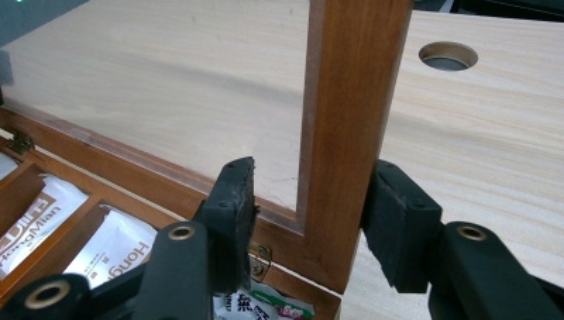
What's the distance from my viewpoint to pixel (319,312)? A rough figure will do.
4in from the camera.
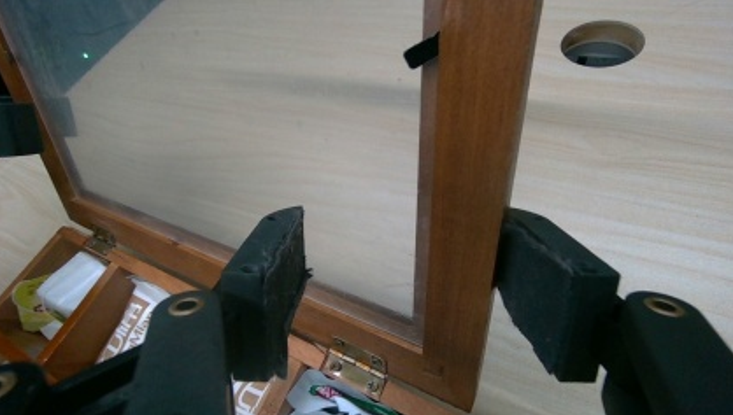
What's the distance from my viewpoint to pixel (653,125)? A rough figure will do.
9in from the camera.
